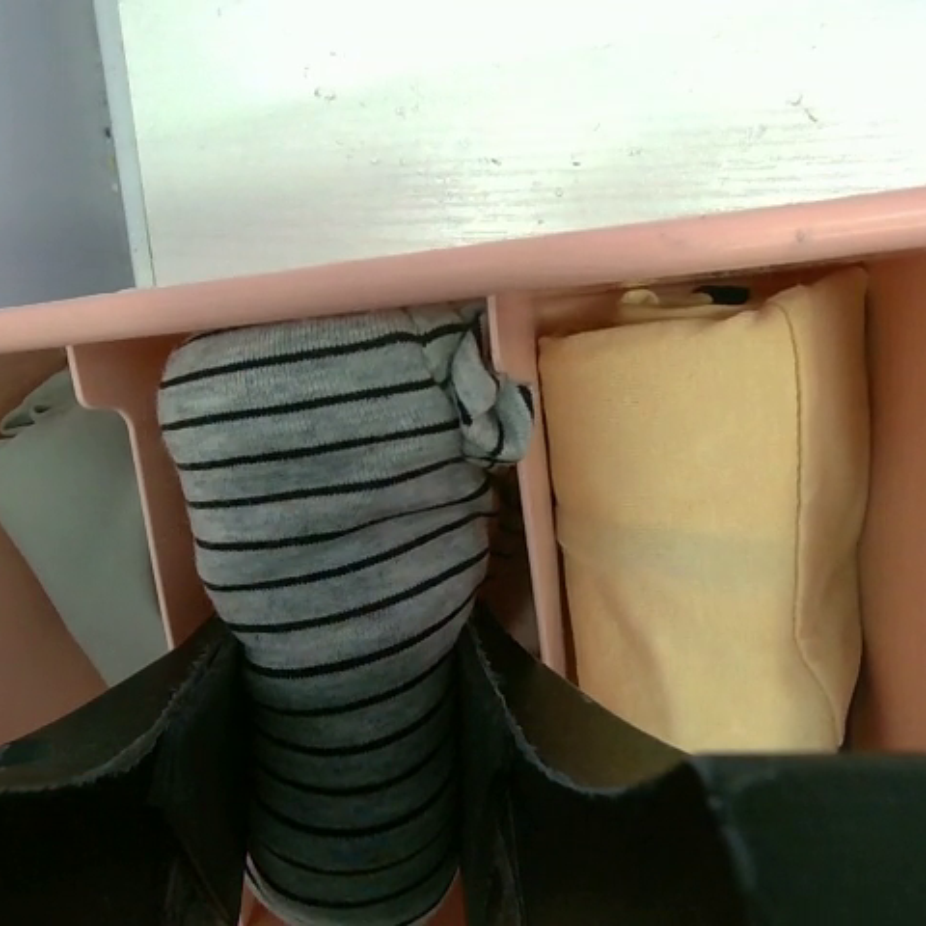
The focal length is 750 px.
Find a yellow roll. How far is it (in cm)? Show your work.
Pixel: (710, 502)
Opposite edges: (557, 515), (865, 509)
Span in pixels = √((865 - 557)² + (515 - 509)²) = 308 px
Physical span ≈ 5.4 cm
Depth = focal length × physical span / span in pixels = 750 × 5.4 / 308 = 13.1 cm
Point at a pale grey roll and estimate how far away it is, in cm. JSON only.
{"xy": [64, 512], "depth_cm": 14.4}
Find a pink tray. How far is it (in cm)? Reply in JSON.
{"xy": [681, 232], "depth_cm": 7.5}
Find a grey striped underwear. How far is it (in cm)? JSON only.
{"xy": [330, 483], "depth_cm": 10.1}
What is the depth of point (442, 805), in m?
0.118
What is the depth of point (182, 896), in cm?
7.6
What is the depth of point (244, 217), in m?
0.173
